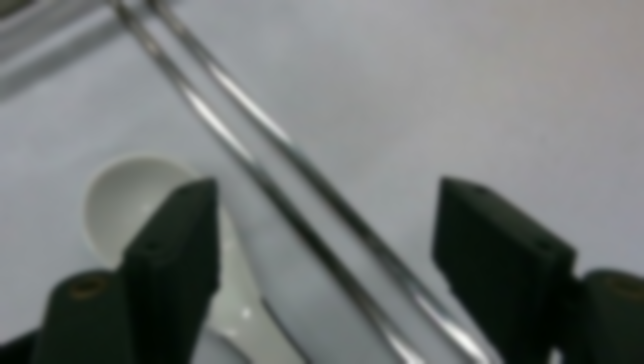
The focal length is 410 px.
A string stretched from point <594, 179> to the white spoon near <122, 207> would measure 7.1 inches.
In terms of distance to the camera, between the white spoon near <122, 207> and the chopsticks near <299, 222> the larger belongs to the chopsticks.
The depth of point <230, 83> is 6.0 inches.
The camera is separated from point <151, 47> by 5.8 inches.
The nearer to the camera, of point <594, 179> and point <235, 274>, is point <235, 274>.
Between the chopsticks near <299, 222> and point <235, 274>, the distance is 1.2 inches.
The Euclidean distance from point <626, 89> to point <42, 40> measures 9.2 inches.
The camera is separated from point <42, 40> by 5.6 inches.
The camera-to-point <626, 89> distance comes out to 7.0 inches.
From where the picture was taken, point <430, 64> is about 6.5 inches away.
